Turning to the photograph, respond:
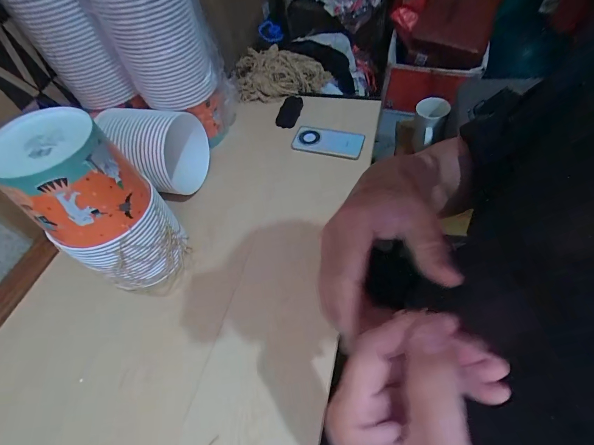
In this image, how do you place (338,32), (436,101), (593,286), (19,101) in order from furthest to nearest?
(338,32) > (436,101) > (19,101) > (593,286)

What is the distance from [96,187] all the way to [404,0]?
2.172m

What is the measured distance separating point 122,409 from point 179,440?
0.350ft

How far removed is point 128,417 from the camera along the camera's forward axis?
441 mm

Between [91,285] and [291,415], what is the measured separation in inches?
16.04

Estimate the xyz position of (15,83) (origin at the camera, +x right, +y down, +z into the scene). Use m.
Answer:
(-0.541, -0.267, 0.575)

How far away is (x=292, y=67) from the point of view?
0.863 m

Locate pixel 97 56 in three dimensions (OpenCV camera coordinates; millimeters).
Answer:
(-382, -319, 575)

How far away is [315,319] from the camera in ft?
1.613

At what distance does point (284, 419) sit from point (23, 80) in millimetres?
779

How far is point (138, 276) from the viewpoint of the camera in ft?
1.686

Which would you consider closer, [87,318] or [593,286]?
[593,286]

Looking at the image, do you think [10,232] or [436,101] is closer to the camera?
[10,232]

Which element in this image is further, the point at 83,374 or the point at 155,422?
the point at 83,374

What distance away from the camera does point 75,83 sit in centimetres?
61.9

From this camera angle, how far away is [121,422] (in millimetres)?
439

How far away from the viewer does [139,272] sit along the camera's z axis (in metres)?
0.508

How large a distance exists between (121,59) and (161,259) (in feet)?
1.303

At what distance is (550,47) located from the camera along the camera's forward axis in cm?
128.7

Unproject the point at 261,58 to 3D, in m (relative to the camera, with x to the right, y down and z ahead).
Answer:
(-0.102, -0.474, 0.873)

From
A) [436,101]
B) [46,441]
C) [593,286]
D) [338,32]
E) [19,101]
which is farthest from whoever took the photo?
[338,32]

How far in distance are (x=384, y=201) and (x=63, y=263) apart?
57.2 cm

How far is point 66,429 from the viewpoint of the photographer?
0.435 m
